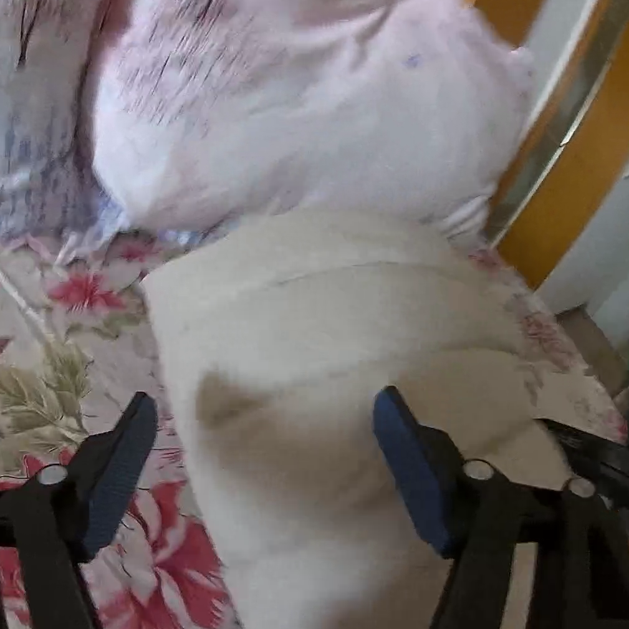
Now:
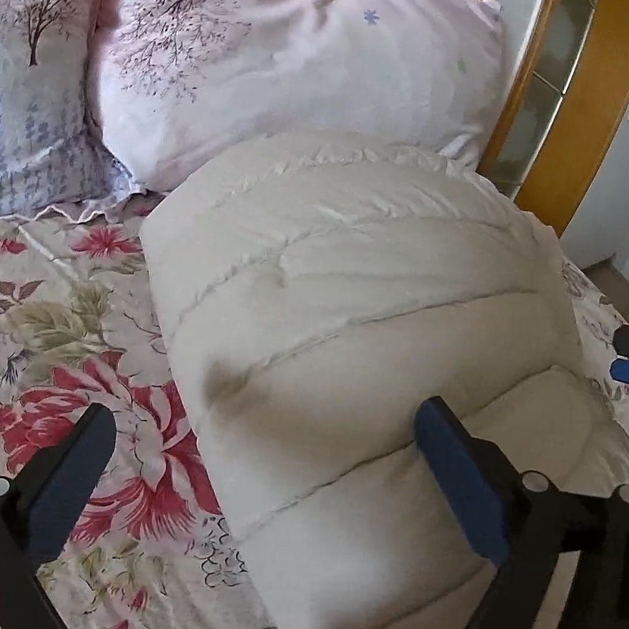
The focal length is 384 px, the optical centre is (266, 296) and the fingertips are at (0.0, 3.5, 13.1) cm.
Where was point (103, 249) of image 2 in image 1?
[83, 301]
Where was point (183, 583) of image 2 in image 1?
out of view
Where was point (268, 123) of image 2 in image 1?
[284, 170]
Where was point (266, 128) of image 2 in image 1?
[280, 176]
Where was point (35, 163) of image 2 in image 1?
[12, 186]
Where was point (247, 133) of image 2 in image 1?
[258, 181]
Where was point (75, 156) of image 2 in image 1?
[59, 180]
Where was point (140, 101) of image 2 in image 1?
[142, 128]
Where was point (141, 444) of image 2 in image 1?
[129, 557]
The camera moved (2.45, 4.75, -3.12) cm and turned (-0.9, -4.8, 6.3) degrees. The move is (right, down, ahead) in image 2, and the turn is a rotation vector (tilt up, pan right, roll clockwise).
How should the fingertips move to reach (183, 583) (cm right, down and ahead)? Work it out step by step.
Match in image 1: out of view, so can't triangulate
Depth by eye ≈ 12.4 cm
Right of the camera ≈ -3.5 cm
Down from the camera ≈ 12.0 cm
From the fingertips = (right, down, depth) − fingertips = (-3.5, 12.0, 12.4) − (0.0, 3.5, 13.1) = (-3.5, 8.5, -0.7) cm
If I closed now, would that point be between the fingertips? no
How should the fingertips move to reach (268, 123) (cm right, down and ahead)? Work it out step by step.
Match in image 1: (284, 170)
Lens distortion: too large to triangulate
Depth by eye ≈ 30.3 cm
Right of the camera ≈ 0.2 cm
Down from the camera ≈ -14.7 cm
From the fingertips = (right, down, depth) − fingertips = (0.2, -14.7, 30.3) − (0.0, 3.5, 13.1) = (0.2, -18.2, 17.2) cm
If I closed now, would that point be between the fingertips? no
